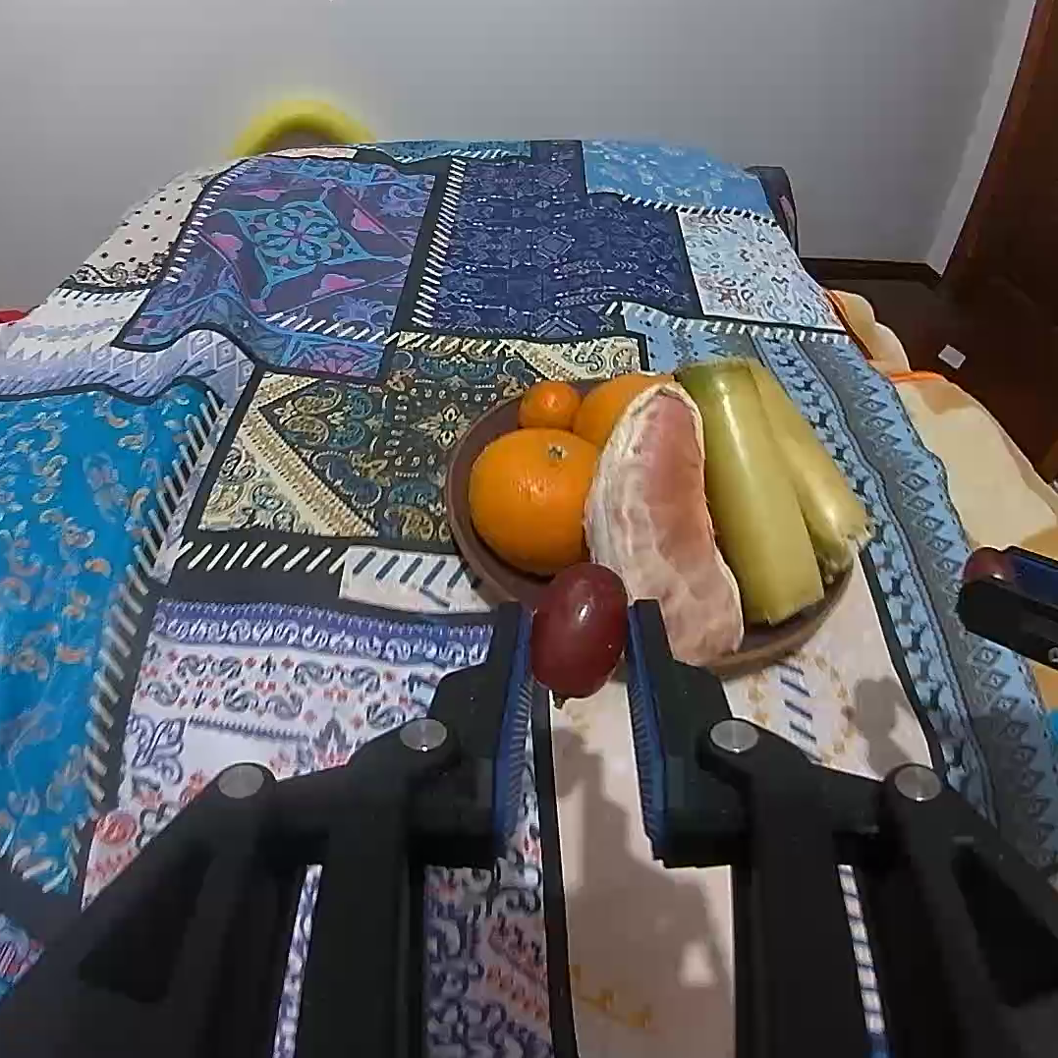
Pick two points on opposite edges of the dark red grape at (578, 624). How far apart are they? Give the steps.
True size ≈ 2.8 cm
Edges: (576, 697), (580, 563)
Apparent size = √((580 - 576)² + (697 - 563)²) = 134 px
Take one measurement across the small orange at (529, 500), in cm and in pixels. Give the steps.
True size ≈ 5.5 cm
Edges: (522, 568), (537, 428)
Apparent size = √((537 - 522)² + (568 - 428)²) = 141 px
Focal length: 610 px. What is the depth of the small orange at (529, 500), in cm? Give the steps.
Distance from the camera = focal length · true size / apparent size = 610 · 5.5 / 141 = 23.8 cm
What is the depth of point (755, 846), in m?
0.058
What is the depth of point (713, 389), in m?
0.239
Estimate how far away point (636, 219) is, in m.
0.480
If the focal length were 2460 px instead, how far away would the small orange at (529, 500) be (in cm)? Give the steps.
Distance from the camera = focal length · true size / apparent size = 2460 · 5.5 / 141 = 96.0 cm
